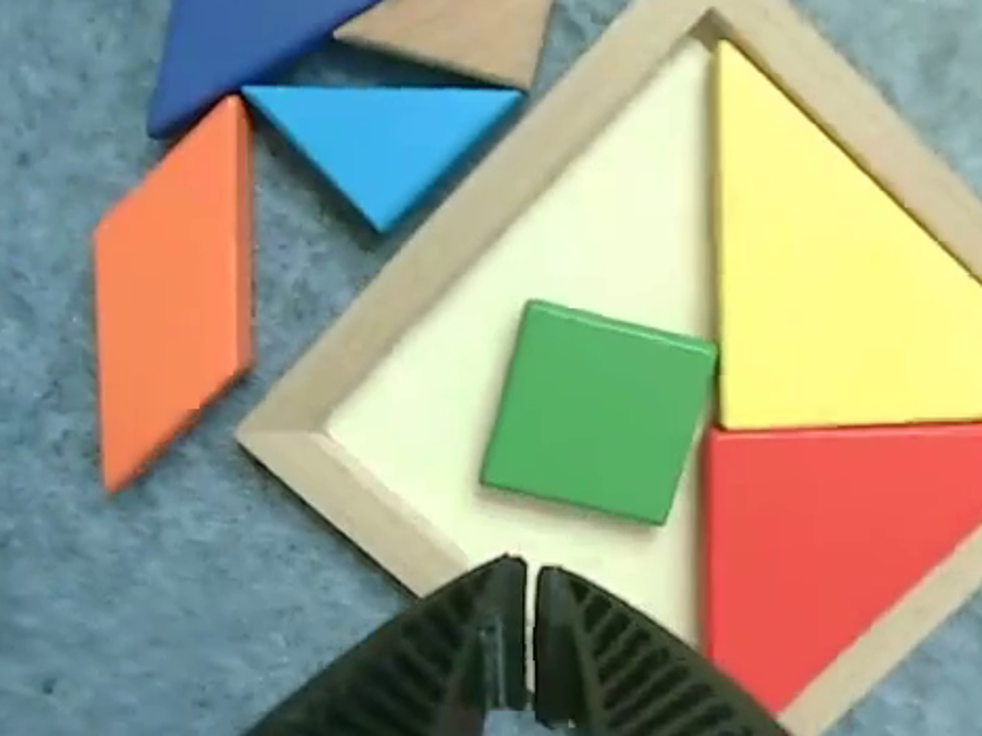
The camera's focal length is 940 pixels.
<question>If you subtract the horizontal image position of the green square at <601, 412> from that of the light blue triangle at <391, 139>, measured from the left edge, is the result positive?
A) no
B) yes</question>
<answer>A) no</answer>
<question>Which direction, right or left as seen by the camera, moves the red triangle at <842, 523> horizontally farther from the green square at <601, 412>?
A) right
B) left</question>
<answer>A) right</answer>
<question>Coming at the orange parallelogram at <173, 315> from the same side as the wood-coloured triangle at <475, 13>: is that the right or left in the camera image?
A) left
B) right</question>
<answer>B) right</answer>
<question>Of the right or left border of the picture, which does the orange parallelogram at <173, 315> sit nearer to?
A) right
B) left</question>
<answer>B) left</answer>
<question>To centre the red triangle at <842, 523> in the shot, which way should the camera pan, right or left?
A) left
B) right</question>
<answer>B) right</answer>
